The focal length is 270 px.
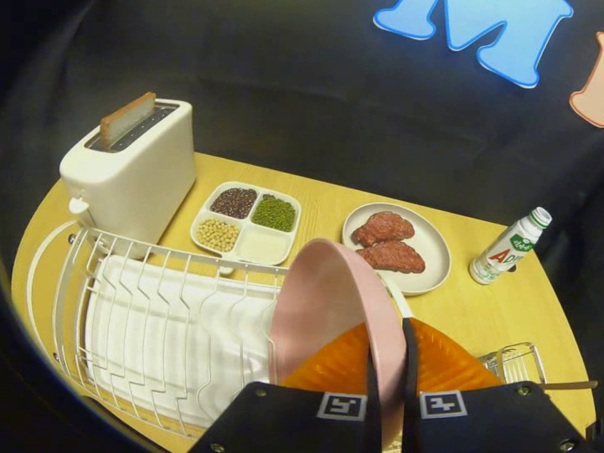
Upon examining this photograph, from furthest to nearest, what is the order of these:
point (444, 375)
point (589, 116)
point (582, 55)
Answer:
point (589, 116) → point (582, 55) → point (444, 375)

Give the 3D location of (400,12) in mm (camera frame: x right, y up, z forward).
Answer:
(124, 428, 313)

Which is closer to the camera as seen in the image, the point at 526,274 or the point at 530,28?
the point at 530,28

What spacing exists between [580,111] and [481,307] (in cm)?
57.5

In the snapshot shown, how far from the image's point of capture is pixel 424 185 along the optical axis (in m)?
0.580

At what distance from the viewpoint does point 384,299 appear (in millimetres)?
124

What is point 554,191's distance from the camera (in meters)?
0.507

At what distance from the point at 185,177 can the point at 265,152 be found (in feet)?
0.651

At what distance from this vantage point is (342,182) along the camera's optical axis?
24.07 inches

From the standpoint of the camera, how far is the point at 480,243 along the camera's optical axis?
0.535 metres

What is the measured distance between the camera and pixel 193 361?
0.276 metres

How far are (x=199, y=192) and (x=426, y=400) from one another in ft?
1.693

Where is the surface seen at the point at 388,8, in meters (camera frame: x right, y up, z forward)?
(0.102, 0.431, 0.312)

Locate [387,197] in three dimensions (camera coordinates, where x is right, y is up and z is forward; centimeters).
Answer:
(19.9, 8.0, 62.1)

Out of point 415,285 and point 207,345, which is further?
point 415,285

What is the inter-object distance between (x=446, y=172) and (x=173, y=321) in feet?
2.009

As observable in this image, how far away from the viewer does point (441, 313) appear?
0.385 meters

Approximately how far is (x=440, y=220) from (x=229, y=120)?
0.536 meters

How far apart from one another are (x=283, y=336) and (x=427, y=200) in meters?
0.518

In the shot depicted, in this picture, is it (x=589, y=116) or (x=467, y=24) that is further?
(x=589, y=116)

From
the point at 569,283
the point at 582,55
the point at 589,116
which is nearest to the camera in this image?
the point at 582,55

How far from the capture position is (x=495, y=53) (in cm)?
31.5

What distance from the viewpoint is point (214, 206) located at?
1.518 ft
